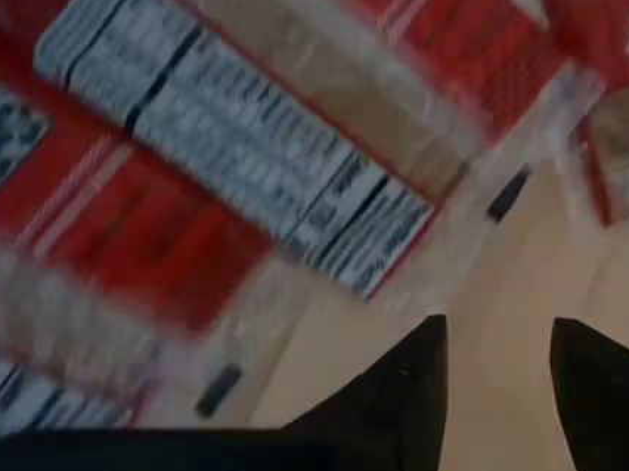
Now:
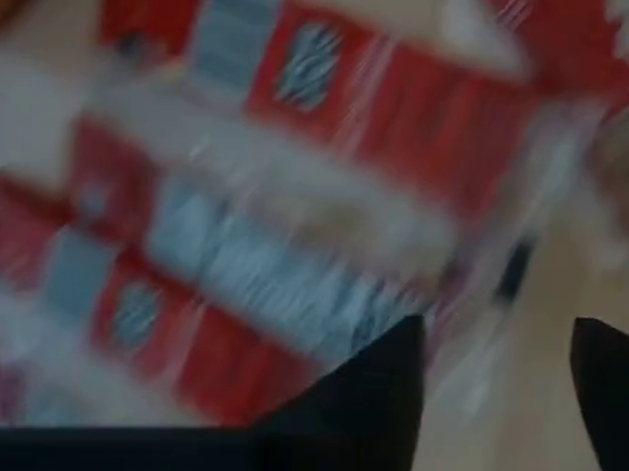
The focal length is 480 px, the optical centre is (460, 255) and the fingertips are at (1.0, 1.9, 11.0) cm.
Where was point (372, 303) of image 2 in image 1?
[372, 198]
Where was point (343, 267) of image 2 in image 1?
[346, 153]
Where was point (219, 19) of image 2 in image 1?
out of view
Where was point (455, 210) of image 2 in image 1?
[480, 129]
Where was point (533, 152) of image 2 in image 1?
[548, 95]
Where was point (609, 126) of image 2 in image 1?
[605, 100]
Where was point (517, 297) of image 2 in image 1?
[504, 217]
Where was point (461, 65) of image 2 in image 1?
[518, 2]
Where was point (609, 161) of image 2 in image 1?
[594, 127]
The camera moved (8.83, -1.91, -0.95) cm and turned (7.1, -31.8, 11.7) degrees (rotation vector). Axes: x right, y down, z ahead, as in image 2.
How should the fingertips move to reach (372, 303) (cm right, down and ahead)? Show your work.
In image 1: (372, 198)
Lens distortion: small
With the camera's turn undone = (372, 198) rotated by (-7.1, 31.8, -11.7) degrees = (642, 249)
Disparity in x = 642 - 372 = 270 px
Pixels from centre = 642 - 460 = 182 px
Depth = (focal length × move right - pixels from centre × move ahead) / disparity = (480 × 8.83 - 182 × (-0.95)) / 270 = (4238.4 - (-172.9)) / 270 = 4411.3 / 270 = 16.3 cm
Right of the camera = (x - centre x) × depth / focal length = (372 - 460) × 16.3 / 480 = -3.0 cm
Down from the camera = (y - centre y) × depth / focal length = (303 - 255) × 16.3 / 480 = 1.6 cm
From the fingertips = (right, down, depth) - fingertips = (-3.0, 1.6, 16.3) - (1.0, 1.9, 11.0) = (-4.0, -0.3, 5.3) cm
Between the fingers? no
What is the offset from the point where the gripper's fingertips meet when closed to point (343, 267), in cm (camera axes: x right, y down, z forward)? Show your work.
In image 1: (346, 153)
Lens distortion: small
With the camera's turn undone = (346, 153) rotated by (-7.1, 31.8, -11.7) degrees = (605, 211)
Disparity in x = 605 - 343 = 262 px
Pixels from centre = 605 - 460 = 145 px
Depth = (focal length × move right - pixels from centre × move ahead) / disparity = (480 × 8.83 - 145 × (-0.95)) / 262 = (4238.4 - (-137.75)) / 262 = 4376.15 / 262 = 16.7 cm
Right of the camera = (x - centre x) × depth / focal length = (343 - 460) × 16.7 / 480 = -4.1 cm
Down from the camera = (y - centre y) × depth / focal length = (267 - 255) × 16.7 / 480 = 0.4 cm
From the fingertips = (right, down, depth) - fingertips = (-4.1, 0.4, 16.7) - (1.0, 1.9, 11.0) = (-5.1, -1.5, 5.7) cm
Between the fingers? no
